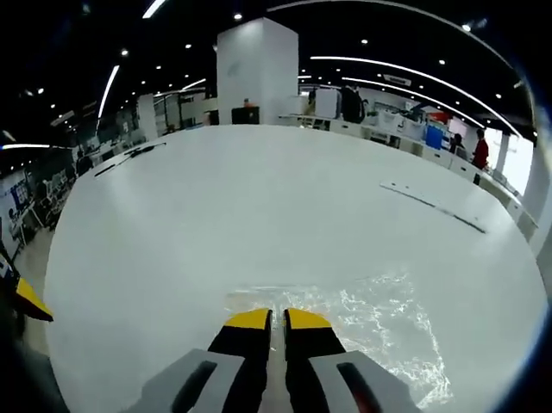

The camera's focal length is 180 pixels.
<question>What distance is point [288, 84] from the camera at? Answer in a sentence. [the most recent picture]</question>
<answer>Its depth is about 2.19 m.</answer>
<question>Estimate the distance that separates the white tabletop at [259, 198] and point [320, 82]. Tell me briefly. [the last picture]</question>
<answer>5.77 m or so.</answer>
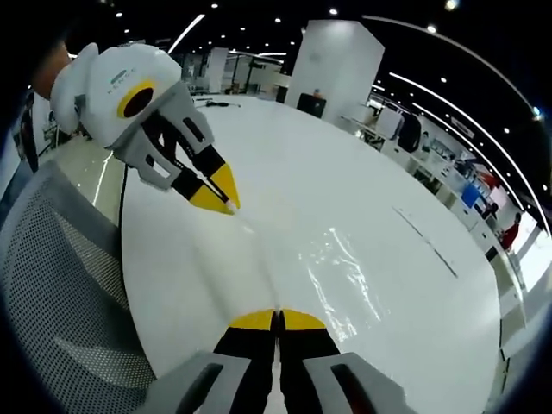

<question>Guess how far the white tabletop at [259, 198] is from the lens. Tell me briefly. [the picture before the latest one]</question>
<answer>About 0.28 m.</answer>
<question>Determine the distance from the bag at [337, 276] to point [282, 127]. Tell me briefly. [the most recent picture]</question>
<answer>0.68 m</answer>
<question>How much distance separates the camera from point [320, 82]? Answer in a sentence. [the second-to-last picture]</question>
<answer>I'd estimate 4.16 m.</answer>
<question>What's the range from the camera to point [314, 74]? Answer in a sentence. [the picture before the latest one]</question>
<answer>It's roughly 4.07 m from the lens.</answer>
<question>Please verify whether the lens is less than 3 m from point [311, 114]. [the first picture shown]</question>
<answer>Yep</answer>
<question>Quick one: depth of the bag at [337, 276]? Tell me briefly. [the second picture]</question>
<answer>0.23 m.</answer>
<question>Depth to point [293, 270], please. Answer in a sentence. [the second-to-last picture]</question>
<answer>It's 0.16 m away.</answer>
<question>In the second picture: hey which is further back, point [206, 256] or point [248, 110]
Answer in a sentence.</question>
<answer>That would be point [248, 110].</answer>
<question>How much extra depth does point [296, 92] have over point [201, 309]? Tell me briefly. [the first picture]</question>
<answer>2.25 m, approximately.</answer>
